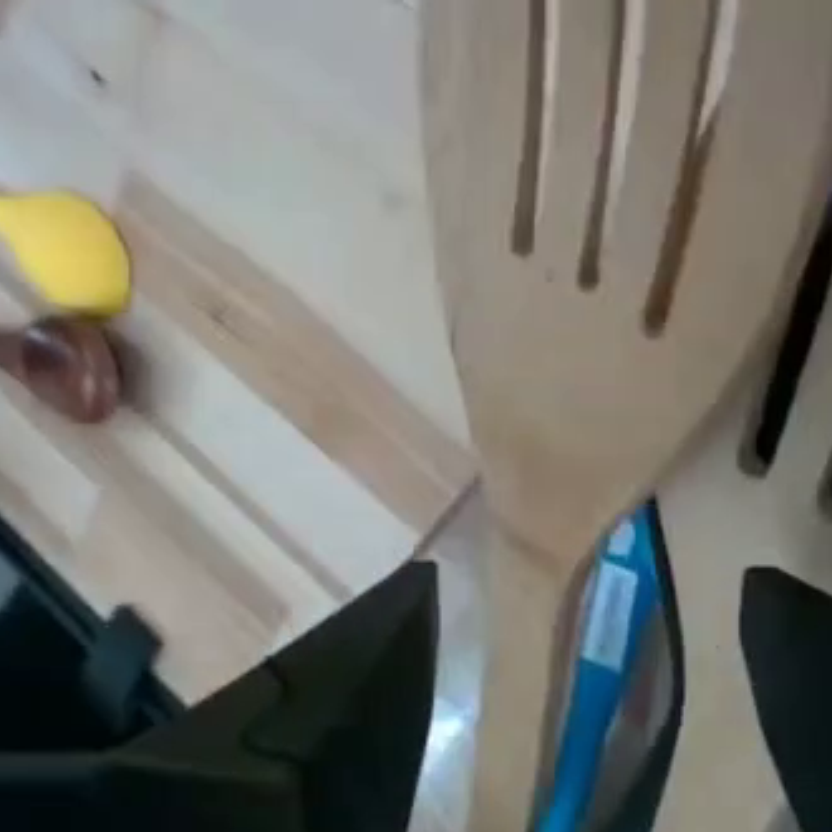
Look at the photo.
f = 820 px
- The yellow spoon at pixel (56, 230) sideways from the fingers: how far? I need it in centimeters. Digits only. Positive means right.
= -18.3
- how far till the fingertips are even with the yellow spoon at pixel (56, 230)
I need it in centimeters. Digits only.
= 22.0
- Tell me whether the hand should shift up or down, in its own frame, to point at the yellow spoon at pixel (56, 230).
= up
